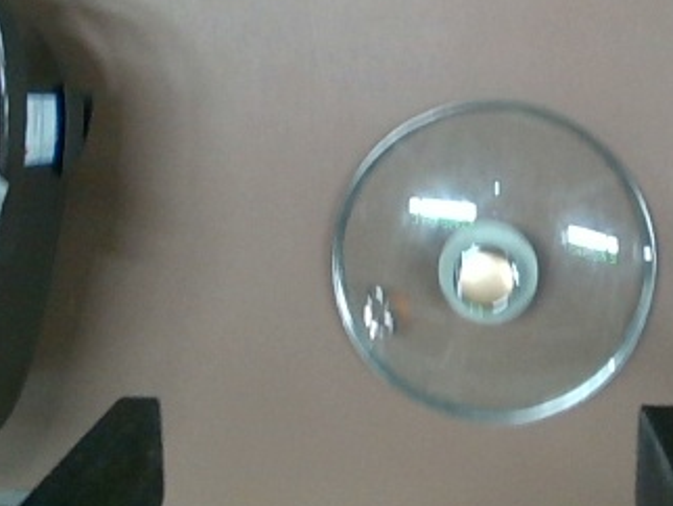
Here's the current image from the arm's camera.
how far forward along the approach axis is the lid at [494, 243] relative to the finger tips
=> Looks like 43 cm.
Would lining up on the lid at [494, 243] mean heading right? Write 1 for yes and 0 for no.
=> 1
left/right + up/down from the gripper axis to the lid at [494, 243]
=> Move 4 cm to the right and 5 cm down.
